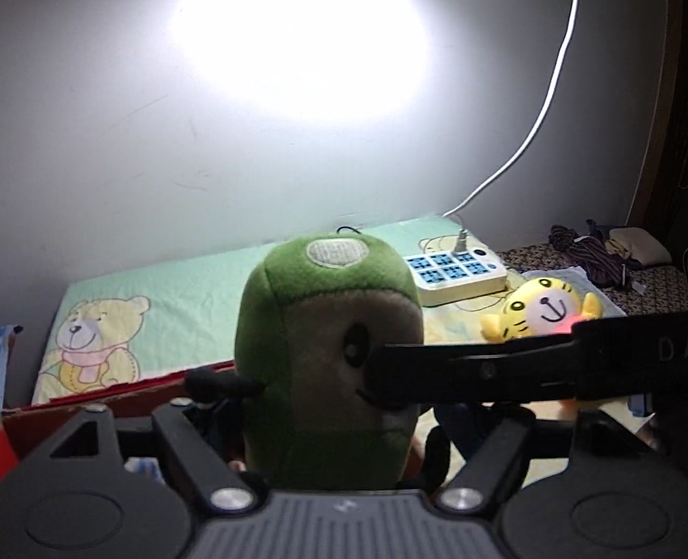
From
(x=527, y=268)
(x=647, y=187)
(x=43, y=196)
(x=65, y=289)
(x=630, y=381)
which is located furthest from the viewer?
(x=647, y=187)

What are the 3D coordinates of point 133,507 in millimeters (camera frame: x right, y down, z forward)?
(-36, 38, 51)

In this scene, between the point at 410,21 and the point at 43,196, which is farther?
the point at 410,21

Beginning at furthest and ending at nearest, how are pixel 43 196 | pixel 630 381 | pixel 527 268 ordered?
pixel 527 268
pixel 43 196
pixel 630 381

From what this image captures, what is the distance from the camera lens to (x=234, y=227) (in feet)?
2.153

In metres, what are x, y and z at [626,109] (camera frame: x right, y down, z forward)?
(0.868, -0.534, 0.894)

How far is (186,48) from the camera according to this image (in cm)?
47.3

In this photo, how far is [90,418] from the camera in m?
0.079

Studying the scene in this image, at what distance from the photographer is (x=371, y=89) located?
62.3cm

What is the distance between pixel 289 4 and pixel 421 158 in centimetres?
38.7

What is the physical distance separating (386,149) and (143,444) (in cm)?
68.7

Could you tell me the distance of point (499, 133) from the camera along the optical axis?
2.542 feet

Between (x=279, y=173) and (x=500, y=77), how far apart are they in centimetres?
50.6

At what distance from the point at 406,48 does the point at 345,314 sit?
64.3 cm

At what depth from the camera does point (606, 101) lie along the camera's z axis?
85.0 centimetres

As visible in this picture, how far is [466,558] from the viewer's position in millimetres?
44

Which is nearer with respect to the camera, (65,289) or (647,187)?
(65,289)

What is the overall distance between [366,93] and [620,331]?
0.637 meters

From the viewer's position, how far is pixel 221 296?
21.87 inches

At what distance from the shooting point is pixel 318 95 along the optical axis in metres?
0.594

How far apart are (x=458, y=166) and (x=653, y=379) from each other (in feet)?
2.524

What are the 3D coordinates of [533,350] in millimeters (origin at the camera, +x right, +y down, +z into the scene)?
(54, 20, 102)
